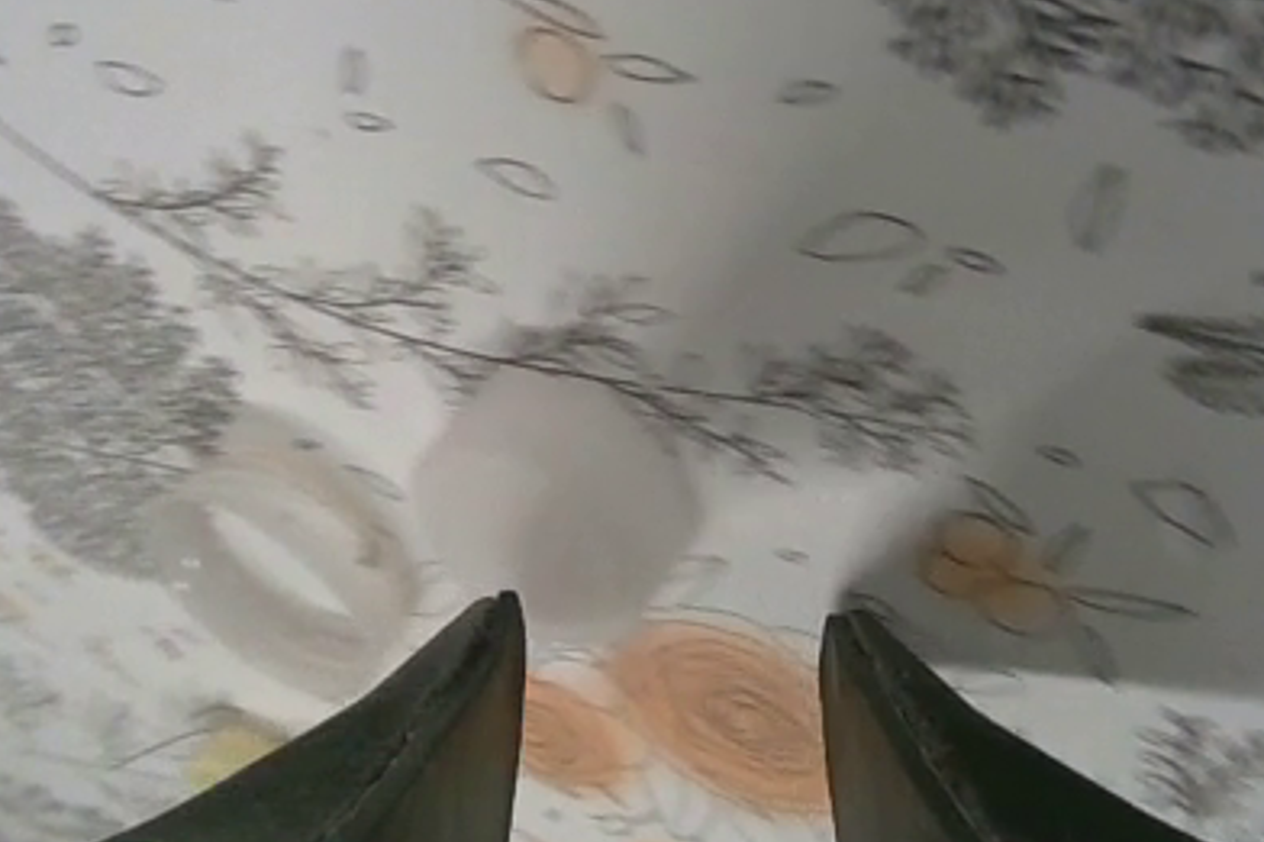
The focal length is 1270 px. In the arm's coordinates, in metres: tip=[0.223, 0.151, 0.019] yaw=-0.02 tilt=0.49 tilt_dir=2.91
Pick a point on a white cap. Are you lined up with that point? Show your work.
White cap: pixel (556, 498)
Going straight down, the gripper lands at: (706, 578)
Offset right in the image ≈ -0.021 m
Offset up in the image ≈ 0.005 m
Image right, in the arm's axes = (cos(yaw), sin(yaw)) = (cos(-0.02), sin(-0.02)) = (1.000, -0.020)
Image up, in the arm's axes = (-sin(yaw), cos(yaw)) = (0.020, 1.000)
Move = offset right × image right + offset up × image up = -0.021 × (1.000, -0.020) + 0.005 × (0.020, 1.000) = (-0.021, 0.005) m
New position = tip + move = (0.223, 0.151) + (-0.021, 0.005) = (0.202, 0.156) m
Distance to move = √((-0.021)² + 0.005²) = 0.022 m
Lined up (within 0.02 m)? 0.022 ≥ 0.02, so no
